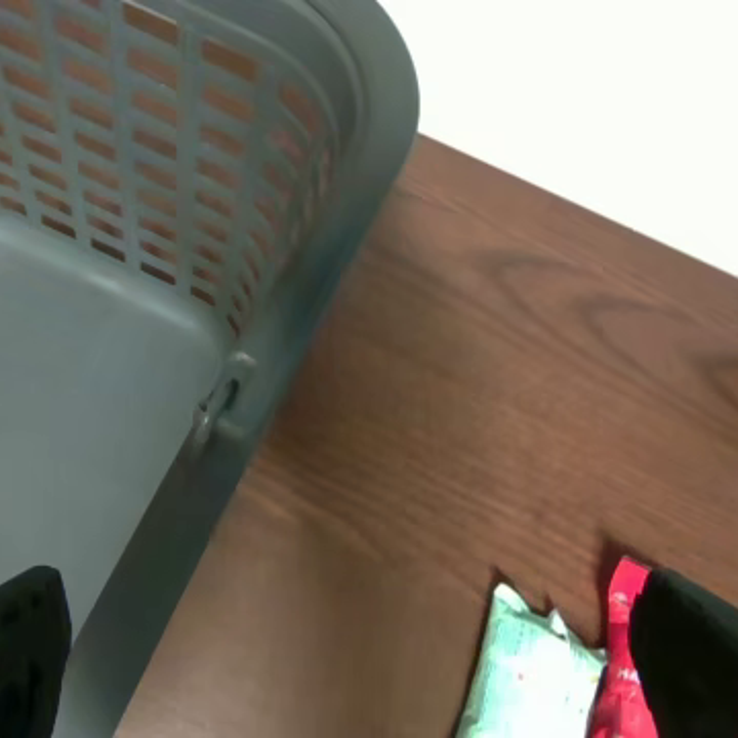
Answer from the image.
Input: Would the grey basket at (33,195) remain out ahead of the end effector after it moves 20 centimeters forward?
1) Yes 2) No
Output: 1
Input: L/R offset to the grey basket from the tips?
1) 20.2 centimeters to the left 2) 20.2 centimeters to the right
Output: 1
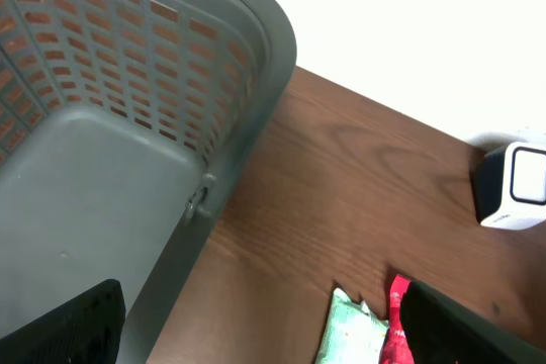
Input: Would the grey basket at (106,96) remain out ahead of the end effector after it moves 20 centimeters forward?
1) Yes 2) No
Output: 1
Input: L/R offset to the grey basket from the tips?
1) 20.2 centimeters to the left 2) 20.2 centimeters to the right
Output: 1
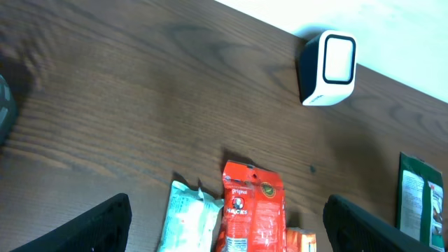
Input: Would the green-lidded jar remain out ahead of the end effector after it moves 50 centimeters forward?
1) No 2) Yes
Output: 1
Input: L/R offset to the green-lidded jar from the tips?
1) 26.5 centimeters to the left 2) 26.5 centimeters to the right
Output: 1
